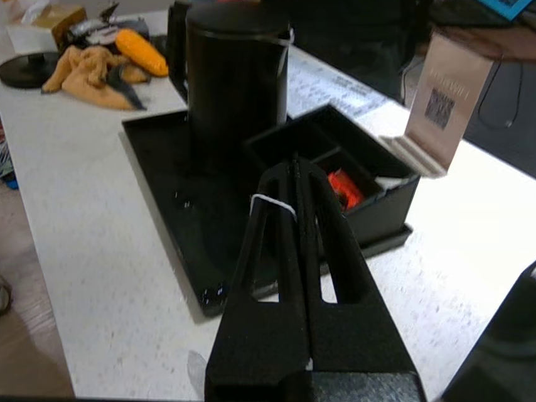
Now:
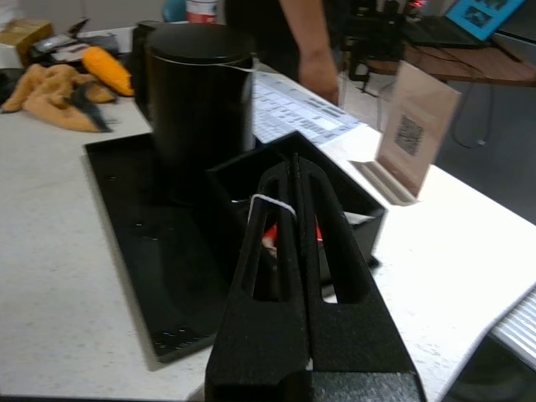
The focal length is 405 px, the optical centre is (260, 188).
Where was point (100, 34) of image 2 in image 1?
[130, 19]
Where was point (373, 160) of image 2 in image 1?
[402, 135]
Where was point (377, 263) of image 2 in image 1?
[408, 230]
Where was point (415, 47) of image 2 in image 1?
[442, 28]
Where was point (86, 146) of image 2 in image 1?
[123, 123]
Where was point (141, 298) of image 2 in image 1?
[184, 260]
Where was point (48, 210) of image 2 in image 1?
[91, 182]
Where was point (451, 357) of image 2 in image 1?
[482, 316]
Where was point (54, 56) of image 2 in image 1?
[88, 39]
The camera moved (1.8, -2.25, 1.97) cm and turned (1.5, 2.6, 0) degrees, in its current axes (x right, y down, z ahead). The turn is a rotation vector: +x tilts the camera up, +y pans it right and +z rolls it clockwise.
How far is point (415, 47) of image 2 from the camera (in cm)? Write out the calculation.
Match in image 1: (442, 28)
Lens distortion: small
Corrected for the turn = (442, 28) rotated by (-1.5, -2.6, 0) degrees = (419, 43)
Disparity in x = 419 − 415 = 4 px, too small to triangulate
Depth by eye ≈ 118.8 cm
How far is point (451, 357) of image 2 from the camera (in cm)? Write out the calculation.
Match in image 1: (482, 316)
Lens distortion: small
Corrected for the turn = (482, 316) rotated by (-1.5, -2.6, 0) degrees = (460, 325)
Disparity in y = 325 − 357 = -32 px
Pixels from centre = 325 − 188 = 137 px
Depth = (focal length × move down − pixels from centre × move ahead) ÷ disparity = (405 × (-2.25) − 137 × 1.97) ÷ (-32) = (-911.25 − 269.89) ÷ (-32) = -1181.14 ÷ (-32) = 36.9 cm
